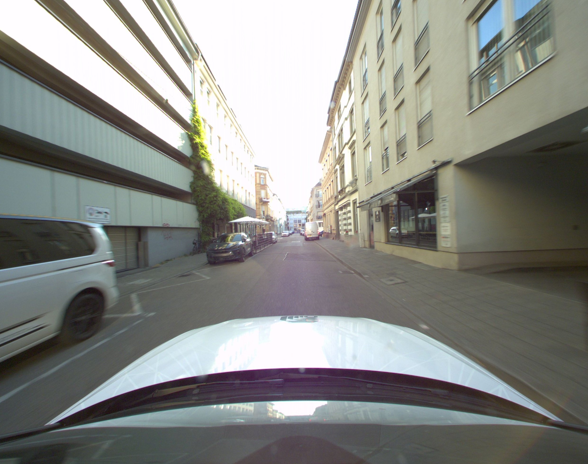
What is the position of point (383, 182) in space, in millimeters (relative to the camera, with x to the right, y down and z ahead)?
(4624, -2551, 11868)

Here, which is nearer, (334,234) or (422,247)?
(422,247)

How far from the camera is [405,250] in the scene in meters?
9.62

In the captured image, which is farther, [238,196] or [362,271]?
[238,196]

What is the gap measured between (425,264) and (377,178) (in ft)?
19.8

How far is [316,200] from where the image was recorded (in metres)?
55.8

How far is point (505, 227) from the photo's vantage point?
647 centimetres

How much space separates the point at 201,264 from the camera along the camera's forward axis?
39.3ft

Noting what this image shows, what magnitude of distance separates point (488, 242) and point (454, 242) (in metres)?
0.91

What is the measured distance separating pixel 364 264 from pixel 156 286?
776cm

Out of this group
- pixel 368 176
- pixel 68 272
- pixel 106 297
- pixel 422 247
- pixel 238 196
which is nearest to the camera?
pixel 68 272

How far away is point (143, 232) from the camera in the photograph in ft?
36.7

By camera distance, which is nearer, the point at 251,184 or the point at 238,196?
the point at 238,196

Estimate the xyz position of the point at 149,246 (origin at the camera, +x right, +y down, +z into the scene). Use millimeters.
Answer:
(-7090, 698, 11338)

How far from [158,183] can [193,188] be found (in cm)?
339

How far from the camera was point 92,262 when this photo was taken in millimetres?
3800

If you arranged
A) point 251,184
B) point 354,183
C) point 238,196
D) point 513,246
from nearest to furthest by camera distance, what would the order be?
point 513,246
point 354,183
point 238,196
point 251,184

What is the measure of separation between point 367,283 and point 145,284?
727 centimetres

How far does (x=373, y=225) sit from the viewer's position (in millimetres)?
13592

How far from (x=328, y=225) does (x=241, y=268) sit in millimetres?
26011

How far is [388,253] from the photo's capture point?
11.6m

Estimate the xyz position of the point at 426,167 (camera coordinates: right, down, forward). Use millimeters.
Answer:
(4534, -2196, 7816)

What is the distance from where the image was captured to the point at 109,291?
13.3 feet
